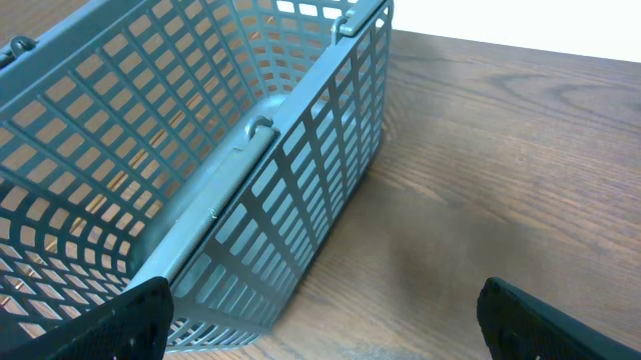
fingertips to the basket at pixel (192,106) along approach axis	15 inches.
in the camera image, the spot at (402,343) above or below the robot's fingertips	Below.
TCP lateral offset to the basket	Left: 7 inches.
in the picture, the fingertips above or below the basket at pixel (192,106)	Below.
